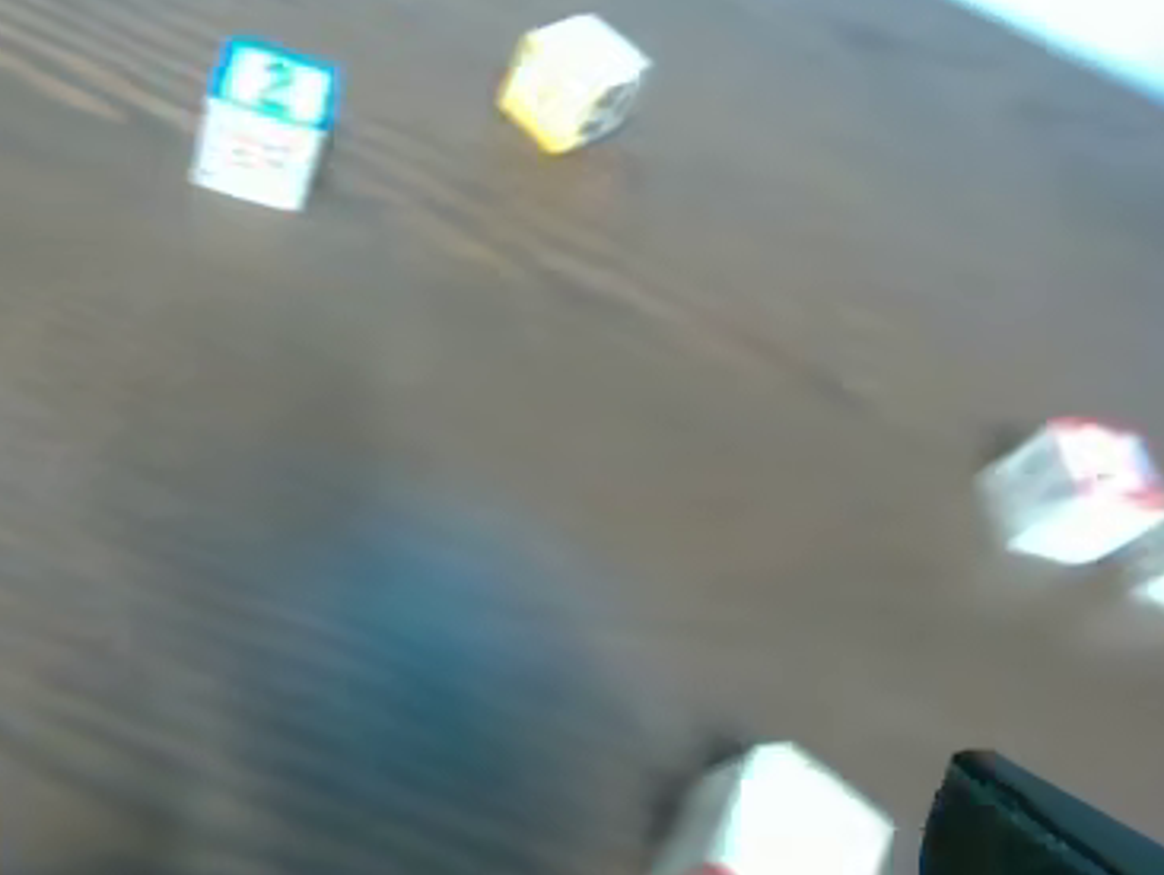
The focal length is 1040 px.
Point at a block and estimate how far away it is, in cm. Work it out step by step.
Position in the image: (268, 106)
Edge pixels: (240, 198), (289, 50)
Apparent span = √((289 - 240)² + (198 - 50)²) = 156 px
Real span ≈ 4.2 cm
Depth = focal length · real span / apparent span = 1040 · 4.2 / 156 = 28.0 cm
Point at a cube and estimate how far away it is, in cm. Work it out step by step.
Position in the image: (580, 68)
Edge pixels: (525, 132), (615, 34)
Apparent span = √((615 - 525)² + (132 - 34)²) = 133 px
Real span ≈ 4.4 cm
Depth = focal length · real span / apparent span = 1040 · 4.4 / 133 = 34.4 cm
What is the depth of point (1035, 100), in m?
0.515
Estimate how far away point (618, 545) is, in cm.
26.6
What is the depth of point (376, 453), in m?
0.257
